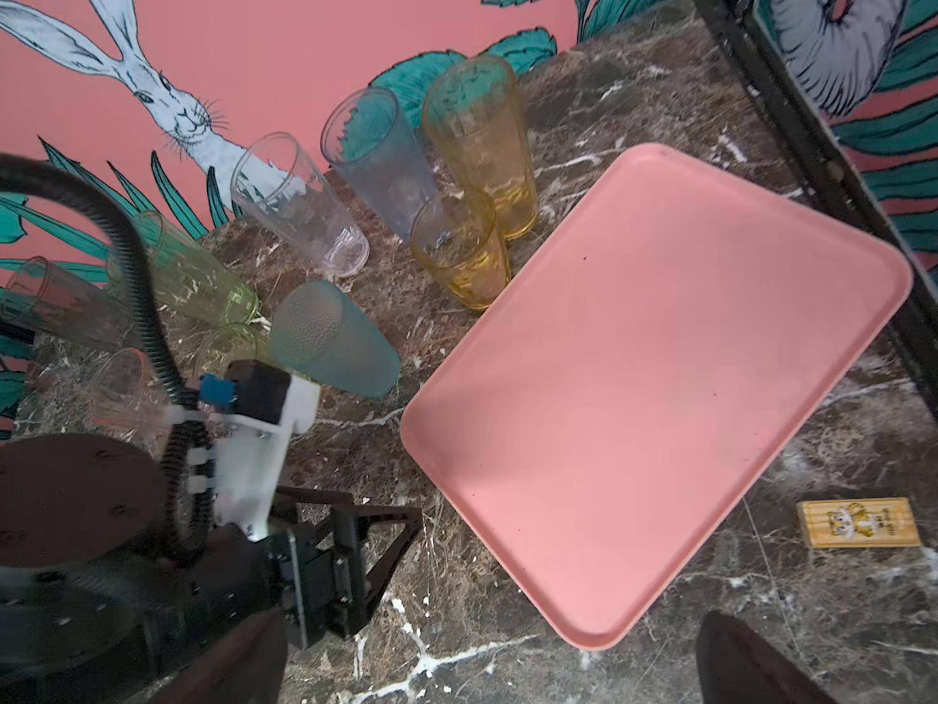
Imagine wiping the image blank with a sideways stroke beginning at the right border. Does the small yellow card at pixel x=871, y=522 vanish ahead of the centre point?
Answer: yes
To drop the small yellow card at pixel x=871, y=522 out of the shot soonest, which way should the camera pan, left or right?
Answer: left
